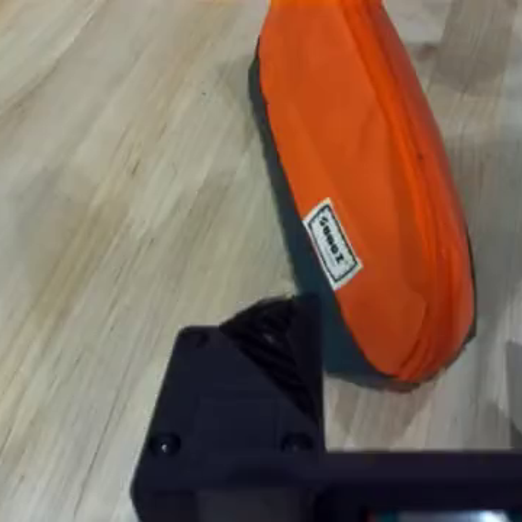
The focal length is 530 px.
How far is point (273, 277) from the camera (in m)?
0.272
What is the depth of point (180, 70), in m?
0.335
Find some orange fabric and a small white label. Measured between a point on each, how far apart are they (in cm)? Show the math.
Orange fabric: pixel (350, 115), depth ~ 21.8 cm
Small white label: pixel (340, 261), depth ~ 22.9 cm
Difference in the image plane ~ 6.1 cm
Depth difference = 22.9 - 21.8 = 1.1 cm
Distance = sqrt(difference in the image plane**2 + depth difference**2) = sqrt(6.1**2 + 1.1**2) = 6.2 cm
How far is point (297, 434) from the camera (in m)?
0.106
